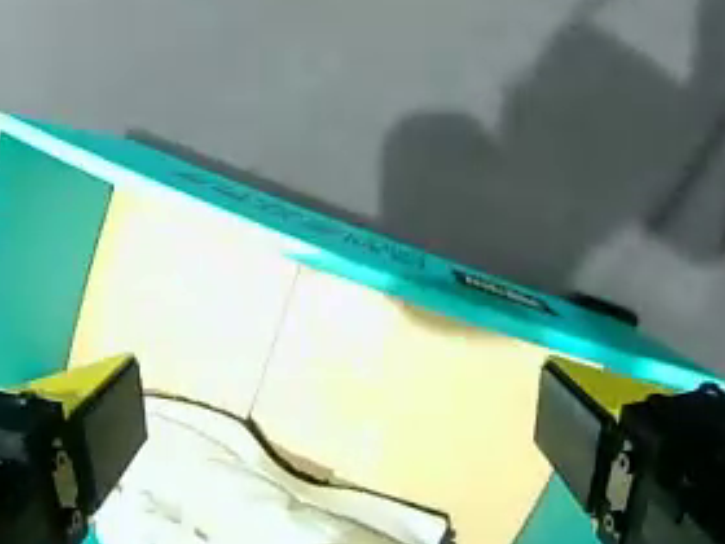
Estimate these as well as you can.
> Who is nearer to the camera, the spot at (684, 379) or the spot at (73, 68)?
the spot at (684, 379)
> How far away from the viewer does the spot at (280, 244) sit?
211 millimetres
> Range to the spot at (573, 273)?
340 millimetres
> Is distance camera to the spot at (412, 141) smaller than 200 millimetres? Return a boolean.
false
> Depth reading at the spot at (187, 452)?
317 millimetres
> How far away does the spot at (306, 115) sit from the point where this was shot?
341 millimetres
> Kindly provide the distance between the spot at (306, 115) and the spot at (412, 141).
70 millimetres
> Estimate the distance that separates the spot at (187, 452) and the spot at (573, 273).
268 millimetres
